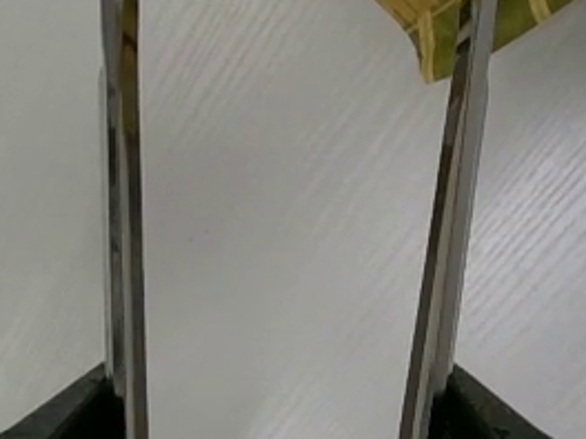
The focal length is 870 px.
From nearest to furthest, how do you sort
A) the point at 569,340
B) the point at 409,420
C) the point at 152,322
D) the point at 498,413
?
1. the point at 498,413
2. the point at 569,340
3. the point at 409,420
4. the point at 152,322

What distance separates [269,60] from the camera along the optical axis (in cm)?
26.0

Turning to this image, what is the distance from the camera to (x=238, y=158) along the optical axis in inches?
10.83

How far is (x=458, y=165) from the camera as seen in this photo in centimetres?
25.5

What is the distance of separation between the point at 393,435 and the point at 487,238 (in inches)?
3.22

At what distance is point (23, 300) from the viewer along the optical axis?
1.060 feet

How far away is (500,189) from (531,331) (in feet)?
0.16

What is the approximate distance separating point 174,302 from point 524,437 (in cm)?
20.9

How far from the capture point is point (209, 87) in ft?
0.88

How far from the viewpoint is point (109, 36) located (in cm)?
26.5

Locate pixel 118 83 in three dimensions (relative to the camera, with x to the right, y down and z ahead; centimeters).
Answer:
(-5.4, -4.2, 27.3)

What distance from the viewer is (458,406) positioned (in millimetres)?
123

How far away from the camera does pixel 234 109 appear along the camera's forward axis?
0.27 meters

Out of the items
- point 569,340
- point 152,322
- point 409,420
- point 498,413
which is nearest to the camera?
point 498,413

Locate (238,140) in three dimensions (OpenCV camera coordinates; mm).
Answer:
(-17, -24, 273)

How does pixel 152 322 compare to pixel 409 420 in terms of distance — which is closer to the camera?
pixel 409 420

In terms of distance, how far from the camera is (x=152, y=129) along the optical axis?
280 mm

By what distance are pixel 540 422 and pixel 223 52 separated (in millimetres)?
155

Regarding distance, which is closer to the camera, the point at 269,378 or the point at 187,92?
the point at 187,92

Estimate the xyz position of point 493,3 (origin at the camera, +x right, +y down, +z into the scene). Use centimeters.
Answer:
(4.7, -5.1, 20.6)

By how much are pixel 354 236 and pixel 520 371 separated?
0.07 m

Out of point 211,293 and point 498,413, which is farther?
point 211,293

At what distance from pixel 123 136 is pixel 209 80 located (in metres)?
0.03
